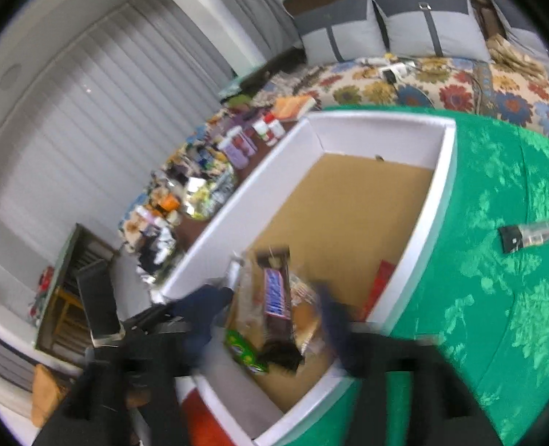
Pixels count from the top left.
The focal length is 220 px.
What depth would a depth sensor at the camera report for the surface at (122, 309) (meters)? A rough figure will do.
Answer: 1.7
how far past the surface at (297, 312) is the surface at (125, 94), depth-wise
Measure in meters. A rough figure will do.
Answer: 1.6
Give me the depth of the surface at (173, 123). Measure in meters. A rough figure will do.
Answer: 2.4
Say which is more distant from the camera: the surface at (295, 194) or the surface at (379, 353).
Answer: surface at (295, 194)
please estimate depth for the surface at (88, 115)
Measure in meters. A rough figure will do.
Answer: 1.7
